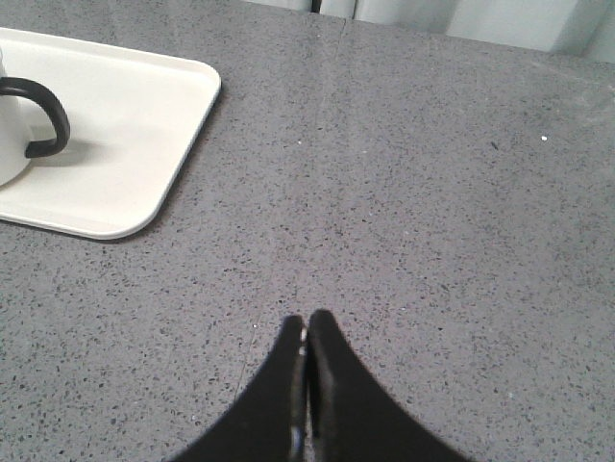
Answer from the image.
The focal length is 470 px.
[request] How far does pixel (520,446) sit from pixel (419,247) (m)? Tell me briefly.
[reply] Just about 0.142 metres.
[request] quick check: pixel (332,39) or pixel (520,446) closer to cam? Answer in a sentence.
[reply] Pixel (520,446) is nearer the lens.
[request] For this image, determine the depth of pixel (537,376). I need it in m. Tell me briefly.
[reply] About 0.298 metres from the camera.
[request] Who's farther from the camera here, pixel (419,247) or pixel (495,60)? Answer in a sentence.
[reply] Pixel (495,60) is deeper.
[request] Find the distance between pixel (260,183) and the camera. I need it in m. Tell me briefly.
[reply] Roughly 0.386 metres.
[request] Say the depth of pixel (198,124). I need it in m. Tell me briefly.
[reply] Maybe 0.405 metres.
